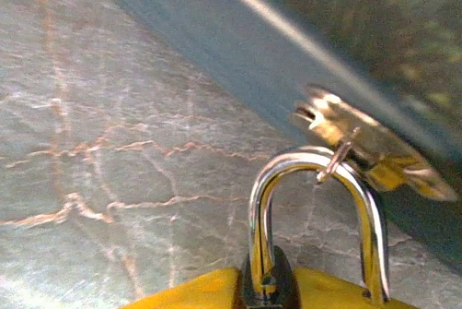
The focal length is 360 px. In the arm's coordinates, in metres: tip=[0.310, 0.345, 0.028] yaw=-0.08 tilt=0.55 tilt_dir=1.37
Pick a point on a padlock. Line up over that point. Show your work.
Padlock: at (262, 235)
Going straight down, the gripper lands at: (269, 284)
Offset right in the image: about -0.003 m
Offset up in the image: about 0.015 m
Image right, in the arm's axes = (cos(yaw), sin(yaw)) = (cos(-0.08), sin(-0.08)) = (0.997, -0.080)
Image up, in the arm's axes = (-sin(yaw), cos(yaw)) = (0.080, 0.997)
Move = offset right * image right + offset up * image up = -0.003 * (0.997, -0.080) + 0.015 * (0.080, 0.997) = (-0.002, 0.015) m
New position = tip + move = (0.310, 0.345) + (-0.002, 0.015) = (0.308, 0.360) m
Distance to move = sqrt((-0.002)^2 + 0.015^2) = 0.015 m
Lined up already (within 0.02 m)? 0.015 < 0.02, so yes
